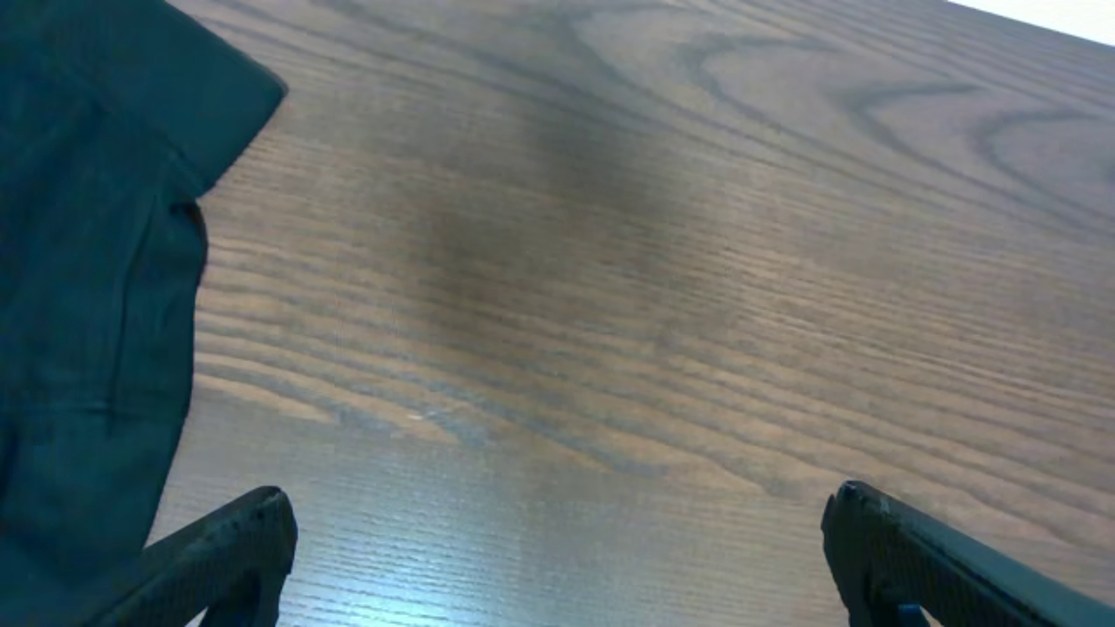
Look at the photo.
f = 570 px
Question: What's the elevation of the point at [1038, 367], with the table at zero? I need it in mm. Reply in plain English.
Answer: It's 0 mm up.

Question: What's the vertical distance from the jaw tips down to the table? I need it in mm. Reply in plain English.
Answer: I'd estimate 195 mm.

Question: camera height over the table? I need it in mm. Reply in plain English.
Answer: The camera is at 294 mm.

